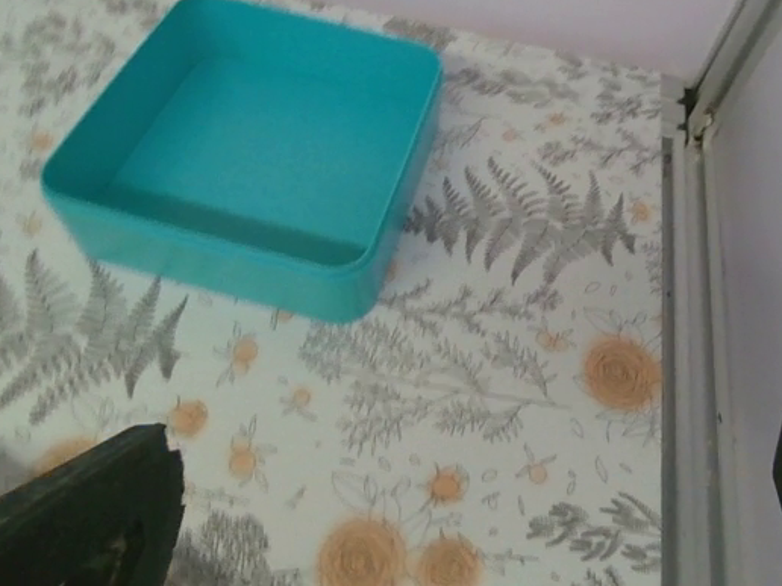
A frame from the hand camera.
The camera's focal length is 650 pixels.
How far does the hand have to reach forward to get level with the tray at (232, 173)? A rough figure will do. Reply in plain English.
Moving straight along its axis, the tool tip reaches the level of the tray at (232, 173) after 32 cm.
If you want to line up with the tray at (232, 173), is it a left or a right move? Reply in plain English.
In the photo, the tray at (232, 173) is found to the left of the gripper.
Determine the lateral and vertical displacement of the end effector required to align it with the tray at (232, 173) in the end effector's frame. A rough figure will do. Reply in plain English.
To center the tray at (232, 173) on the tool axis, the gripper moves 17 cm left and 8 cm down.
